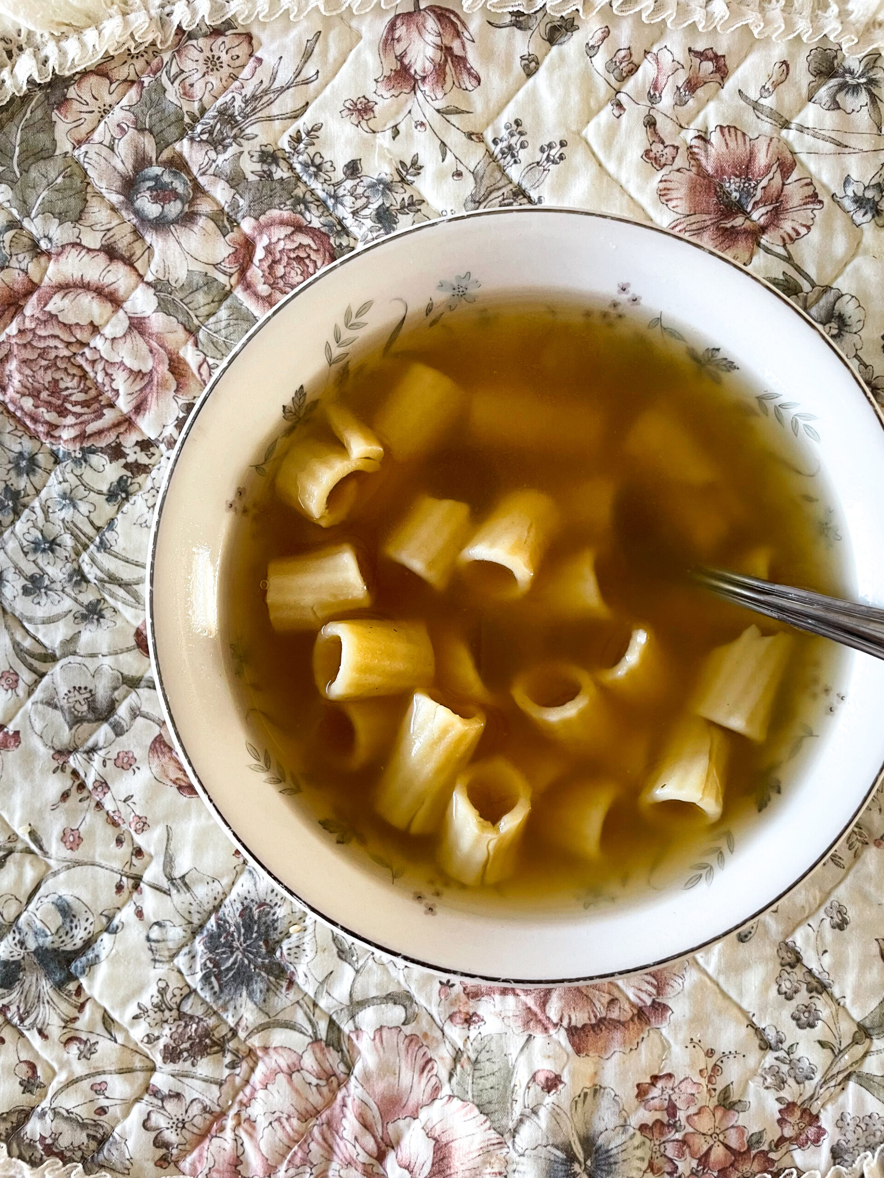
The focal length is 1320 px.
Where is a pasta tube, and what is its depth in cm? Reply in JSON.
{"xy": [426, 762], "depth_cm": 30.3}
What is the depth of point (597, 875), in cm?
30.7
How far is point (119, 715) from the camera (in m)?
0.318
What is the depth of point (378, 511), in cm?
31.2
